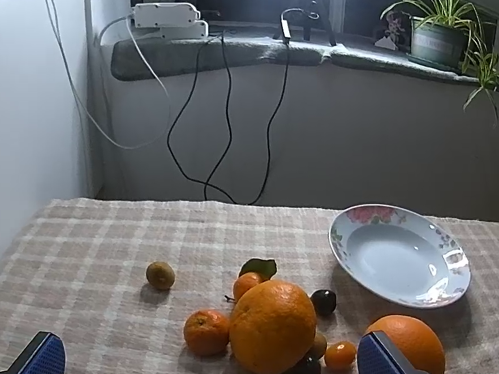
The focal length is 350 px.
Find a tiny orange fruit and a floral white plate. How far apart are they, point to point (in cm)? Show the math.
Tiny orange fruit: pixel (207, 327), depth: about 27.2 cm
Floral white plate: pixel (392, 251), depth: about 38.2 cm
Offset in the image plane: about 22.9 cm
Depth offset = 38.2 - 27.2 = 11.0 cm
Straight-line distance = sqrt(offset in the image plane^2 + depth offset^2) = sqrt(22.9^2 + 11.0^2) = 25.4 cm
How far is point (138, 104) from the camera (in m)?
0.66
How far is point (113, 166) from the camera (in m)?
0.75
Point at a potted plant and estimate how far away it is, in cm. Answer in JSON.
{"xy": [446, 26], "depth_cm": 54.0}
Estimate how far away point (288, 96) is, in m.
0.64
